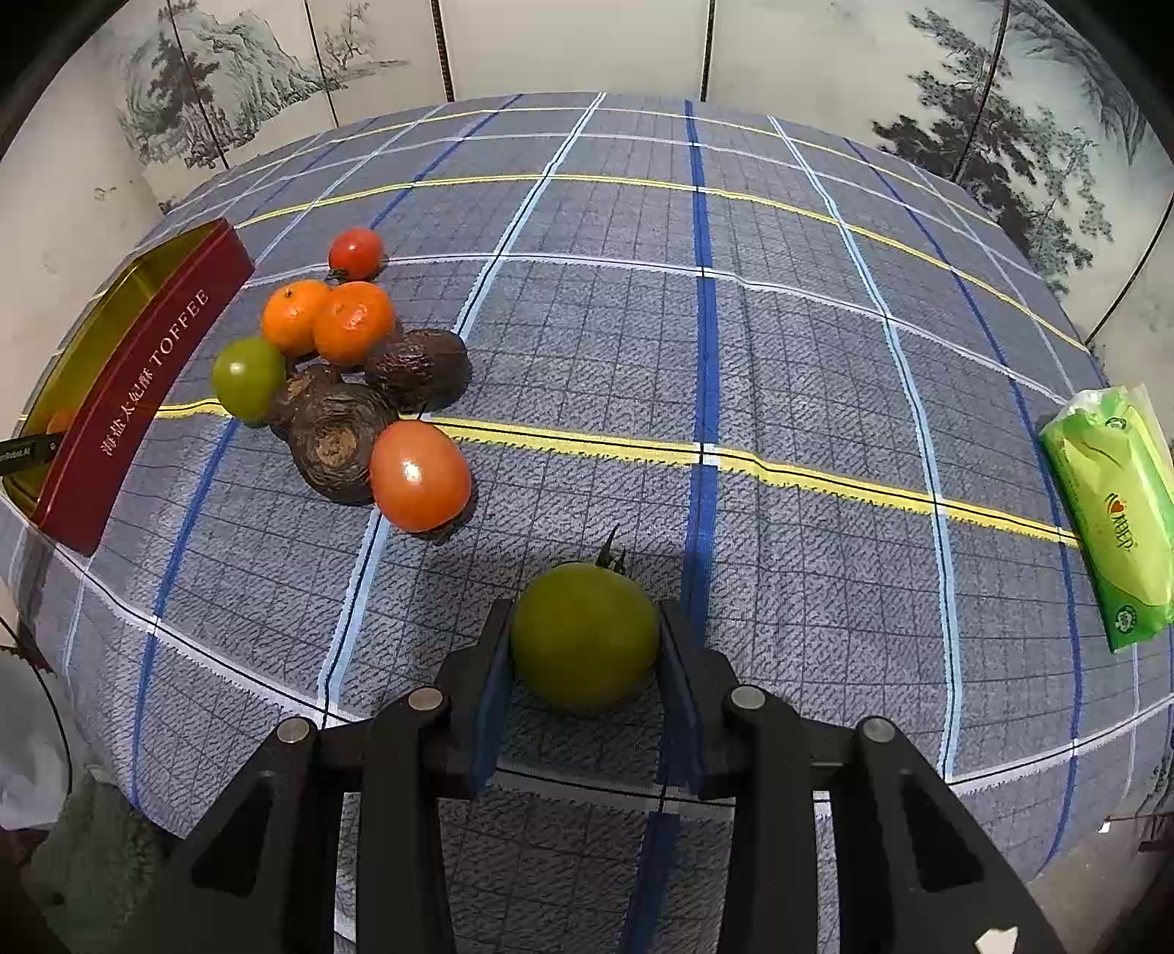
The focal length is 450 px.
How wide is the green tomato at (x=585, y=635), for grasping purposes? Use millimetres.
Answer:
About 37 mm.
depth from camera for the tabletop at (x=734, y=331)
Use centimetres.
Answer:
About 17.7 cm.
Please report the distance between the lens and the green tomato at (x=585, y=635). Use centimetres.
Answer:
About 9.5 cm.
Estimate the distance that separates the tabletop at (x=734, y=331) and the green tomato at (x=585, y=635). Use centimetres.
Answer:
About 14.5 cm.
